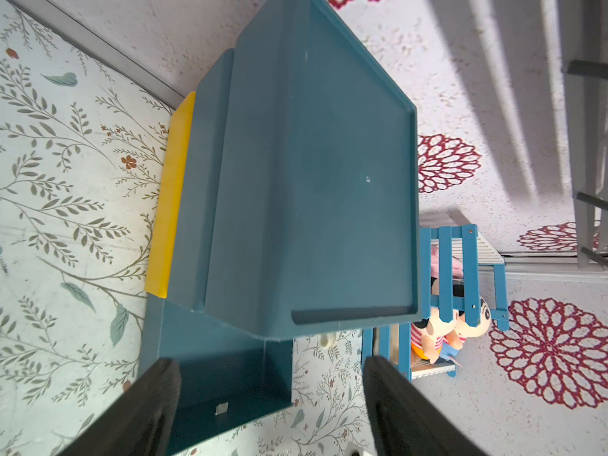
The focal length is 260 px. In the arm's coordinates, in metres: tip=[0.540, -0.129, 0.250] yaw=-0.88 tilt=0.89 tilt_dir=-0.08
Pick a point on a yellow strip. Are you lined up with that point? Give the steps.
Yellow strip: pixel (157, 277)
Where the gripper would land if lowered vertically: (132, 299)
Gap right in the picture ≈ 0.009 m
Gap up in the picture ≈ 0.022 m
Picture right, in the arm's axes = (cos(yaw), sin(yaw)) = (cos(-0.88), sin(-0.88)) = (0.637, -0.771)
Picture up, in the arm's axes = (-sin(yaw), cos(yaw)) = (0.771, 0.637)
Move = gap right · picture right + gap up · picture up = 0.009 · (0.637, -0.771) + 0.022 · (0.771, 0.637) = (0.023, 0.007) m
Target = tip + move = (0.540, -0.129) + (0.023, 0.007) = (0.563, -0.122) m
Distance to move = √(0.023² + 0.007²) = 0.024 m
Lined up (within 0.02 m)? 0.024 ≥ 0.02, so no
